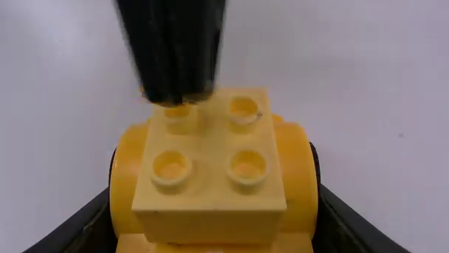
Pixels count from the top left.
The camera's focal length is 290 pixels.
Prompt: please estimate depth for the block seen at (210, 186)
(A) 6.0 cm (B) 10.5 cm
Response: (A) 6.0 cm

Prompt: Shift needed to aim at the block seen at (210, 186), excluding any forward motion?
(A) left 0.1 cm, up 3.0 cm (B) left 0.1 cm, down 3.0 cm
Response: (A) left 0.1 cm, up 3.0 cm

